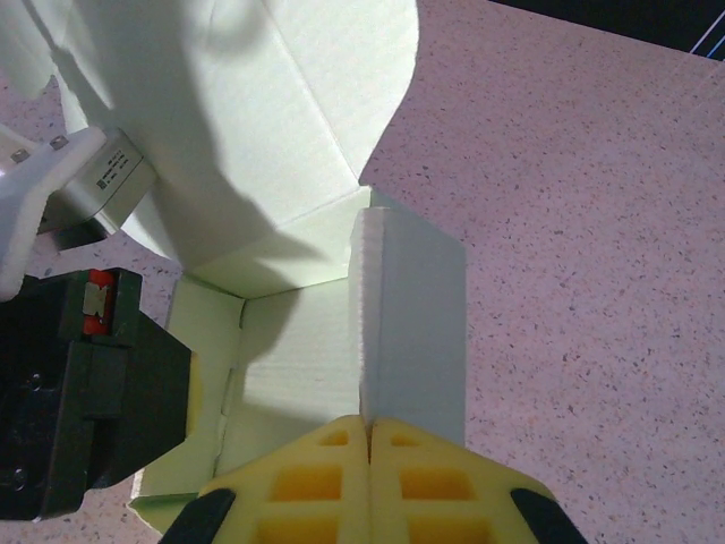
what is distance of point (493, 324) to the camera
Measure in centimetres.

The camera sees point (493, 324) at a depth of 28.0 cm.

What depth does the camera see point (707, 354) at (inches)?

The depth of point (707, 354) is 11.5 in.

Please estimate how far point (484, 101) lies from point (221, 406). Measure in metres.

Taking depth into account, point (484, 101) and point (221, 406) are 0.325 m apart.

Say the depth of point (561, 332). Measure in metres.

Relative to the camera, point (561, 332) sits at a depth of 0.285 m.

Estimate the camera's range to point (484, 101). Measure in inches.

Point (484, 101) lies at roughly 15.0 in from the camera.

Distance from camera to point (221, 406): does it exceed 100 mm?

yes

